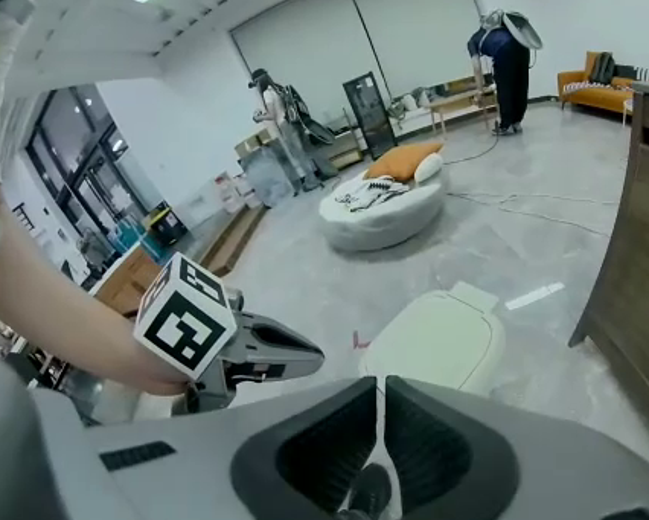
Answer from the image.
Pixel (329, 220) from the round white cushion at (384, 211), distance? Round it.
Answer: 0.4 metres
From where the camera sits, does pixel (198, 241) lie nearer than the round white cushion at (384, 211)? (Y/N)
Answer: N
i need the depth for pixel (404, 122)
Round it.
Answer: 3.0 metres
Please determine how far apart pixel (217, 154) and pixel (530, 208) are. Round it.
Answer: 4.2 metres
